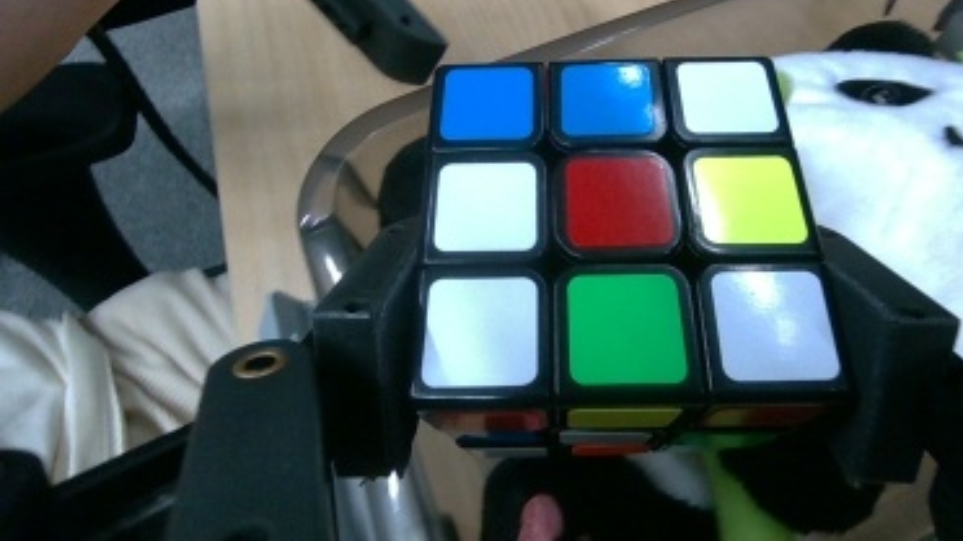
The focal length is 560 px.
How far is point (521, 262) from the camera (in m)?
0.083
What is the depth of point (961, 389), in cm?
6.6
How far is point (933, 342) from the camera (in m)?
0.068
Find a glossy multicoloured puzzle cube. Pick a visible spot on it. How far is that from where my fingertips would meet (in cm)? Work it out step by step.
Where the fingertips would meet: at (592, 262), depth ~ 11.2 cm
Glossy multicoloured puzzle cube: at (622, 231), depth ~ 8.5 cm
Ahead = object depth - fingertip depth = 8.5 - 11.2 = -2.7 cm
Right of the fingertips ~ 0.2 cm
Down from the fingertips ~ -0.6 cm
Total distance = sqrt(ahead**2 + right**2 + down**2) = sqrt((-2.7)**2 + 0.2**2 + (-0.6)**2) = 2.8 cm
